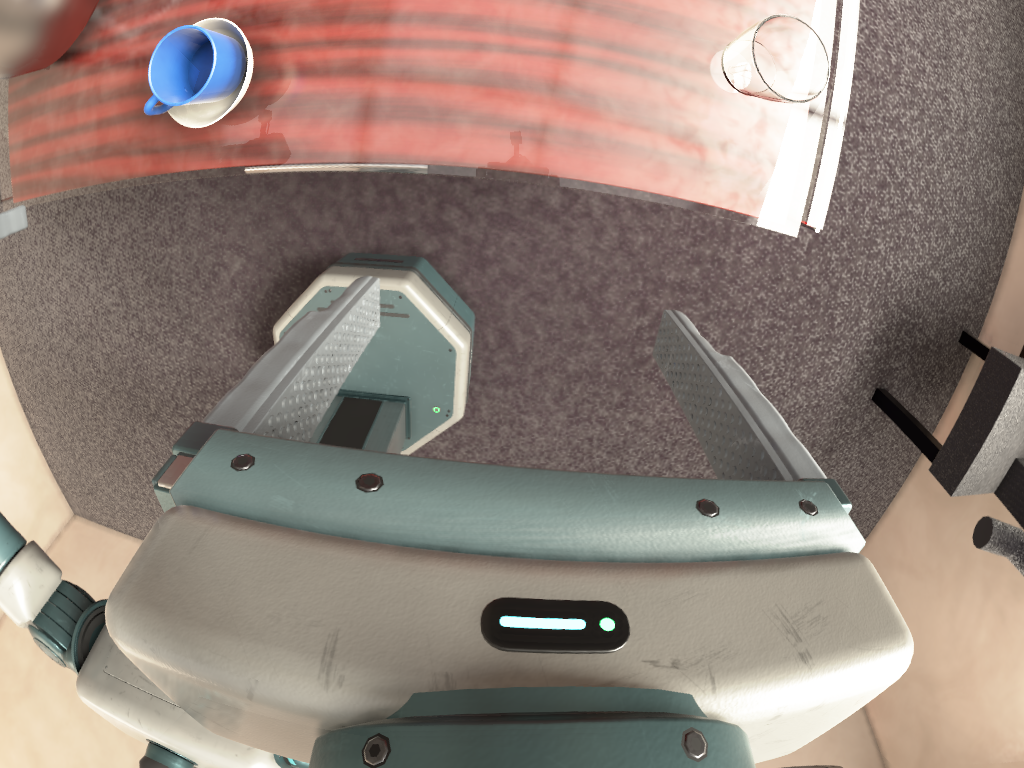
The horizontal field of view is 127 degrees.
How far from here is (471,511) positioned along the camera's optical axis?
70 millimetres

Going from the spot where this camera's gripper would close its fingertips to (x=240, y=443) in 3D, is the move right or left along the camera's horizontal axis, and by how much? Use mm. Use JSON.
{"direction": "left", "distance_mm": 54}

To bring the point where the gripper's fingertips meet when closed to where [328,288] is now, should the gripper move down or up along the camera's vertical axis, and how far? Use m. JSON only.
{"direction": "up", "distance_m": 0.208}

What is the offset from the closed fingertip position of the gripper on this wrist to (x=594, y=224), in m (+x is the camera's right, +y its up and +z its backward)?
(0.230, 0.422, -1.042)

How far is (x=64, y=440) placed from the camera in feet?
5.66

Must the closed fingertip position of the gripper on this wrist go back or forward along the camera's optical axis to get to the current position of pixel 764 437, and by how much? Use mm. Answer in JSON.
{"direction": "back", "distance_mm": 88}

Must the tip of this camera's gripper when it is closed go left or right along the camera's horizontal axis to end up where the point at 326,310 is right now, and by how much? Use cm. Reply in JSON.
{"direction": "left", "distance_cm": 7.2}

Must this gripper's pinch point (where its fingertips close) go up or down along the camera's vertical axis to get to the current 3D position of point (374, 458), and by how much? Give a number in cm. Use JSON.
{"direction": "down", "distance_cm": 4.4}

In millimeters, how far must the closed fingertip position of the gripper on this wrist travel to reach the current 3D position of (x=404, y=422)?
1082

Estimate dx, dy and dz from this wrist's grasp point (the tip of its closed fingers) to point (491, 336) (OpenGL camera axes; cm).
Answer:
(-6.8, 11.6, -122.2)

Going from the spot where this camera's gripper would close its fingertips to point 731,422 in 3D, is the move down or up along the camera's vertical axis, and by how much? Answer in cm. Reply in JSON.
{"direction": "down", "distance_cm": 4.3}

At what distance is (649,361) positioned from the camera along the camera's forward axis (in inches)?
57.72

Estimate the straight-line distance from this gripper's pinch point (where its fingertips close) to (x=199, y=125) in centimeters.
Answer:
49.1

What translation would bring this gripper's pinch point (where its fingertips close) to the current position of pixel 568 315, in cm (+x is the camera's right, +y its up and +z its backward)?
(16.8, 17.8, -118.4)

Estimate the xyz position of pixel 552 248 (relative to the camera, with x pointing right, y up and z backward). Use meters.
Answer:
(0.116, 0.389, -1.286)

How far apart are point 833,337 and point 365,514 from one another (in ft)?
5.92

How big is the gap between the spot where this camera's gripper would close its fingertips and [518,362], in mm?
1268

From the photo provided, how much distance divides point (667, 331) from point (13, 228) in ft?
1.86

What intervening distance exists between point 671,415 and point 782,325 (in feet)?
1.67

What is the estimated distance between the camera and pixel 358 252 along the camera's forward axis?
1290 millimetres
